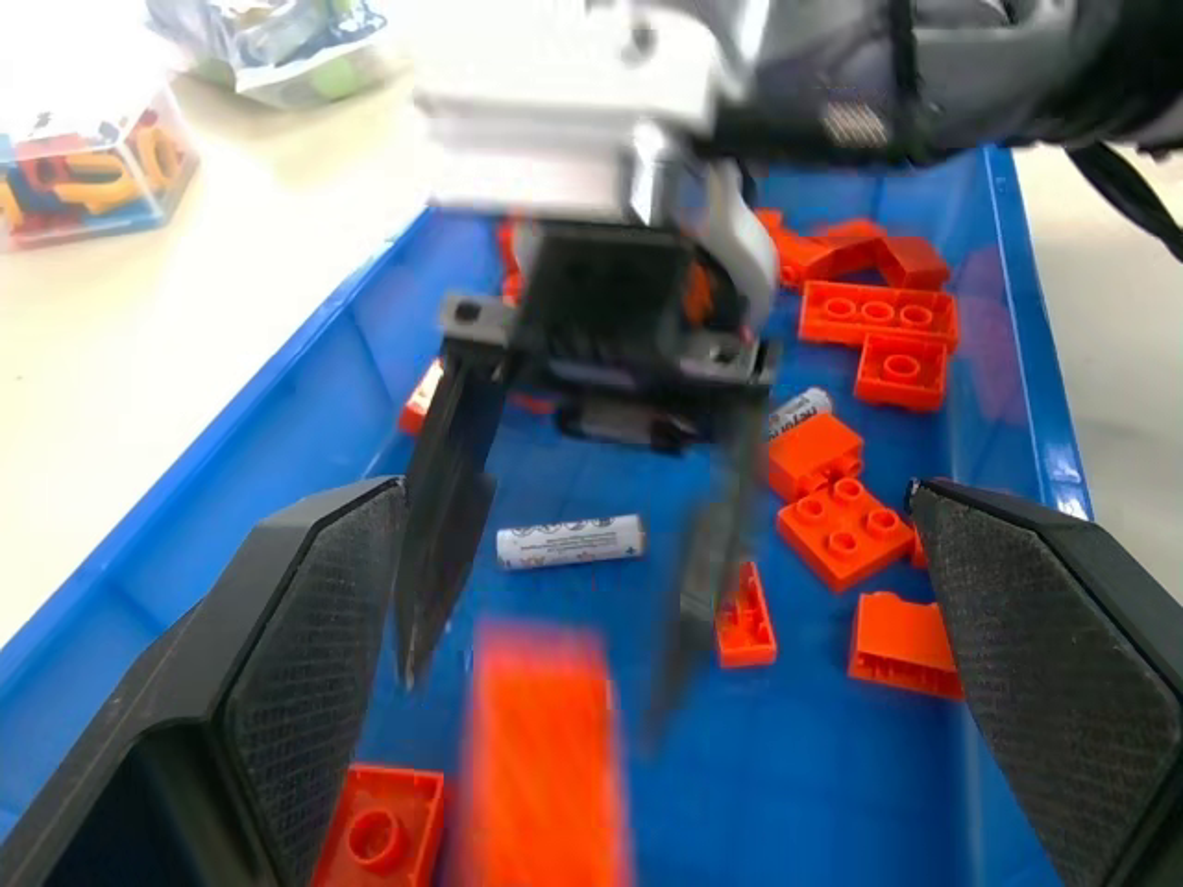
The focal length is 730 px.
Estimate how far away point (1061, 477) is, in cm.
17.1
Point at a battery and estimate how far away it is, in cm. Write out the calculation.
Pixel: (605, 536)
Opposite edges: (498, 551), (643, 535)
Span in the image = sqrt((643 - 498)^2 + (551 - 535)^2) = 146 px
Real span ≈ 4.6 cm
Depth = focal length * real span / span in the image = 730 * 4.6 / 146 = 23.0 cm
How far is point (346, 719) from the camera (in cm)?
7.7
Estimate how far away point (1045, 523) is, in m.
0.075
